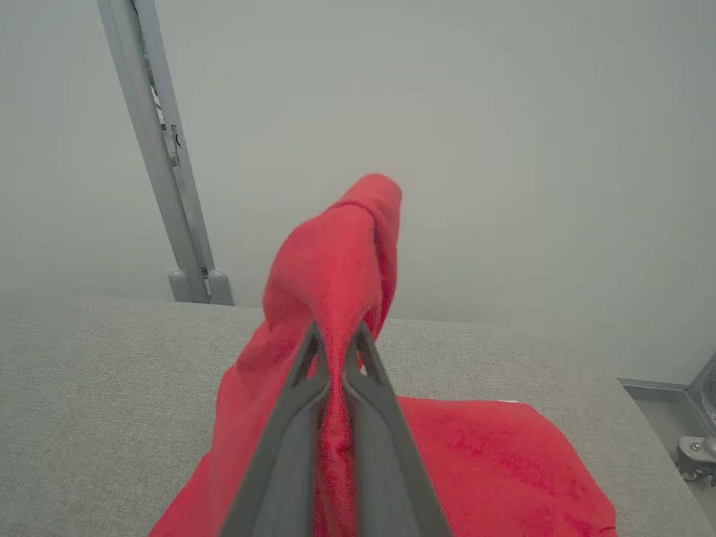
Out of the grey metal post @ x=160, y=150 and the surface at x=493, y=109, closest to the camera is the surface at x=493, y=109.
The camera sees the surface at x=51, y=131 at a depth of 54.5 cm.
Of the surface at x=632, y=283 and the surface at x=199, y=97, nearest the camera position is the surface at x=199, y=97.
The depth of the surface at x=459, y=312 is 67.6 cm.
The depth of the surface at x=276, y=135 is 54.2 cm.
The grey metal post @ x=160, y=150 lies at a distance from the surface at x=632, y=283 of about 78.8 cm.
The distance from the surface at x=658, y=344 to the surface at x=493, y=109 is 51.4 cm.
